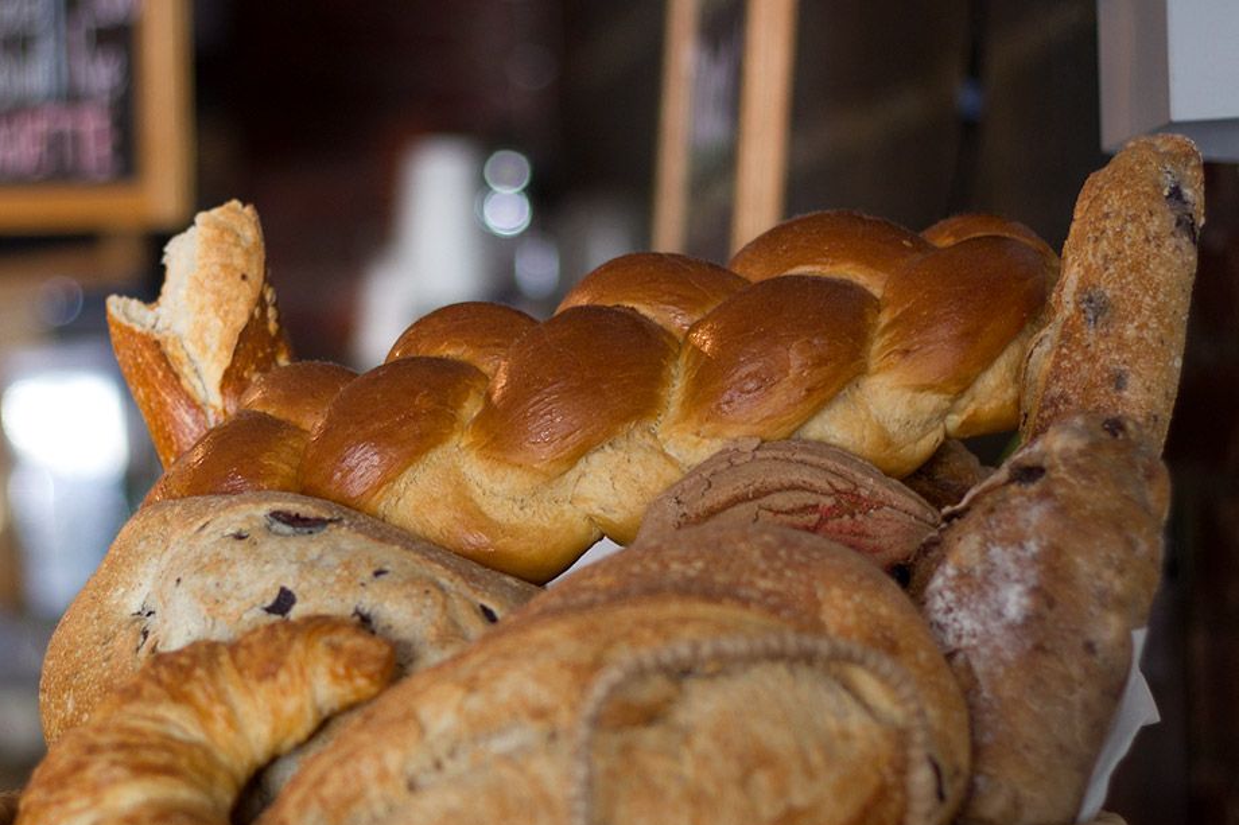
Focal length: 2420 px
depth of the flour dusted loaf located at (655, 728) 79.9 cm
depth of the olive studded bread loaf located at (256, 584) 96.3 cm
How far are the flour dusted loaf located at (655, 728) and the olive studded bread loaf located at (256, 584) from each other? 22.2 cm
